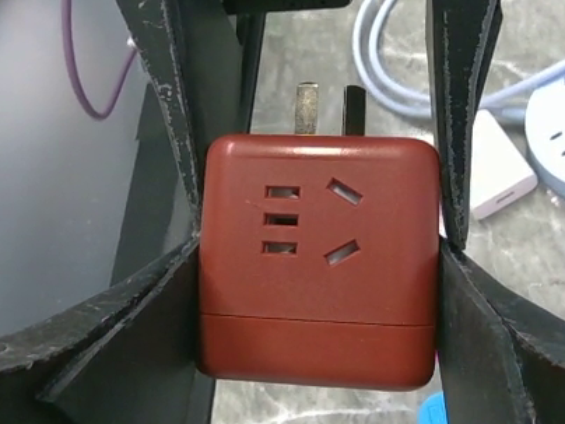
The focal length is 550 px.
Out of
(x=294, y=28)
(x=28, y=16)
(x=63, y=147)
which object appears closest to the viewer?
(x=294, y=28)

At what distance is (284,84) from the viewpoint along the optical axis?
481 millimetres

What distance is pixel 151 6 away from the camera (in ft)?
0.413

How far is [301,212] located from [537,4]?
356 millimetres

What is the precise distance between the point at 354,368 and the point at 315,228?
0.031 m

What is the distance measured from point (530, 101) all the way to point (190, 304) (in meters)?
0.286

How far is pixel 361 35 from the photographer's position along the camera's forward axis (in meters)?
0.451

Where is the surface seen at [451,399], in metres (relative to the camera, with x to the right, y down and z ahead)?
(0.037, 0.041, 0.119)

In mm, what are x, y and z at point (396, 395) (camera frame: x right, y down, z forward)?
(72, 115, 347)

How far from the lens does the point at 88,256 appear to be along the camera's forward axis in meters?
0.522

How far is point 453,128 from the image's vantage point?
0.124 m

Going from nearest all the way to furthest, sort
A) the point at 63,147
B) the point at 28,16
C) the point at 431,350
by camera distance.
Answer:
the point at 431,350 < the point at 63,147 < the point at 28,16

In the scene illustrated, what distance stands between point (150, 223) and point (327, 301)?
1.287ft

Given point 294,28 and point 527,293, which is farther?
point 294,28

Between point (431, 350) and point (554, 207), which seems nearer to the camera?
point (431, 350)

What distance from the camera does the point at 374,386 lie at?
0.121 m

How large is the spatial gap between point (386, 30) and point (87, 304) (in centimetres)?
40.2

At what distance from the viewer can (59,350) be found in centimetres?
7.9

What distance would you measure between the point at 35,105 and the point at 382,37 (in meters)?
0.419

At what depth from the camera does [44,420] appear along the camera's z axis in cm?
7.3

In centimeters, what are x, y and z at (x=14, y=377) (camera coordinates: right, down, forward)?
(-3.0, 1.9, 6.7)

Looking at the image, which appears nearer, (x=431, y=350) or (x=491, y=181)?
(x=431, y=350)

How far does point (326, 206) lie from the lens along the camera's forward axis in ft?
0.408
